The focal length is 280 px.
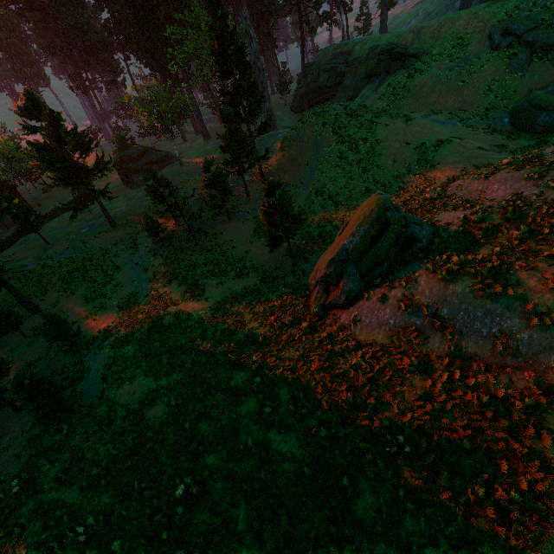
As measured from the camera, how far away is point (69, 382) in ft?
54.4

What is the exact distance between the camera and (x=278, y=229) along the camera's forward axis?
19375mm

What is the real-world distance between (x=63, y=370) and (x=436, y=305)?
2196 cm

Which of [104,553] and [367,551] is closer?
[367,551]

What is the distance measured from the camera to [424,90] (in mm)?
27062

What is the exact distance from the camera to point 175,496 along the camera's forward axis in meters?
8.45

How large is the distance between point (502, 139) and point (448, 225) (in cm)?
1405

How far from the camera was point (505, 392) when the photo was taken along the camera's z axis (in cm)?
762

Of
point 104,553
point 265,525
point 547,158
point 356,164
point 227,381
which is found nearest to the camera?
point 265,525

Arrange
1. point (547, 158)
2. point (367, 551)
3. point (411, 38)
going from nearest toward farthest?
point (367, 551)
point (547, 158)
point (411, 38)

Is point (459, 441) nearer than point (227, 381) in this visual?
Yes

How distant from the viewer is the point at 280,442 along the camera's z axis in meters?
9.16

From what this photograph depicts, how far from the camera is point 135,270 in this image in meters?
26.3

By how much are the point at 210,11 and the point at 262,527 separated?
33572 millimetres

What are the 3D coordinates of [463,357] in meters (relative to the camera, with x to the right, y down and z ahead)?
(5.91, 2.54, 8.78)

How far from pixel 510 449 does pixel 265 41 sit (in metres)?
83.9

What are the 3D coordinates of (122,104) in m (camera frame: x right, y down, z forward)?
(-35.12, -39.26, 62.97)

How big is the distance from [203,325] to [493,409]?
13.9m

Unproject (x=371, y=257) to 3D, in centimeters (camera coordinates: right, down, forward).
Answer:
(401, -82, 1173)

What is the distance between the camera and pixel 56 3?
162 ft

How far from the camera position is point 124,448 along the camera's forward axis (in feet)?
36.9

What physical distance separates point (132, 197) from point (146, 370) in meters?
32.2

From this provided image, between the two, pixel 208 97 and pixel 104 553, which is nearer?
pixel 104 553
